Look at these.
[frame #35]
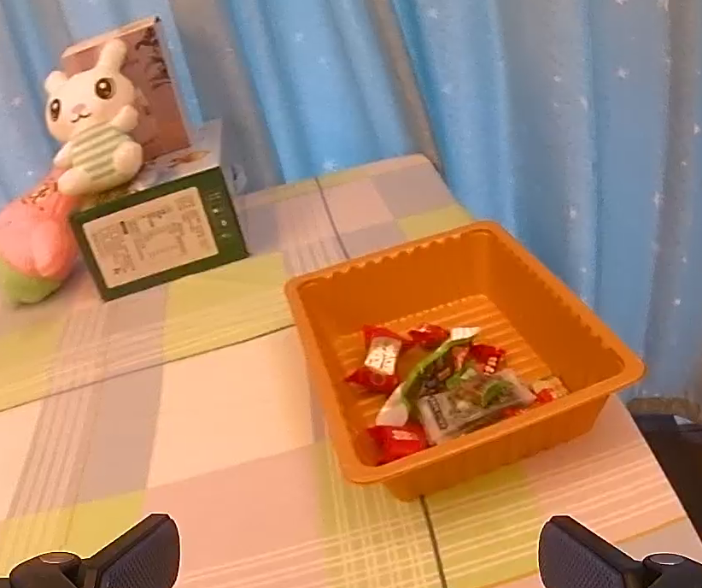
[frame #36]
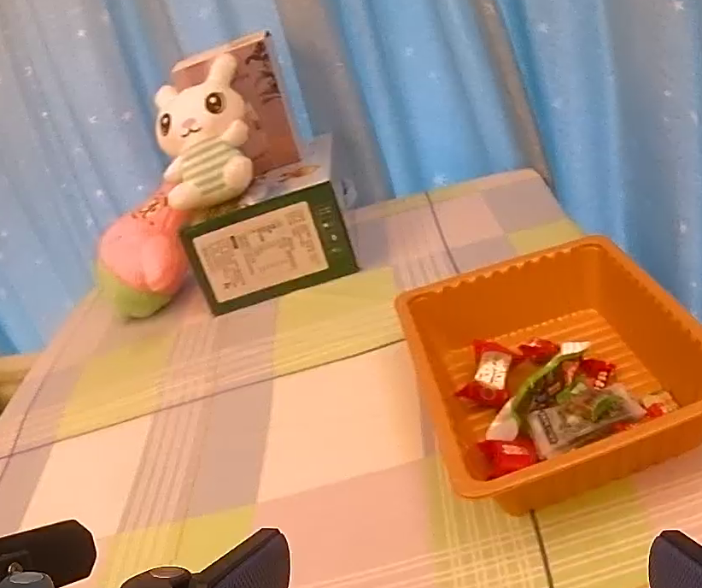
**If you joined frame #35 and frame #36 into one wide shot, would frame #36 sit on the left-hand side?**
Yes.

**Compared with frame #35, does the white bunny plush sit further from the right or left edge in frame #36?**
Left.

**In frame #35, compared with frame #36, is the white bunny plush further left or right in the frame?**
Left.

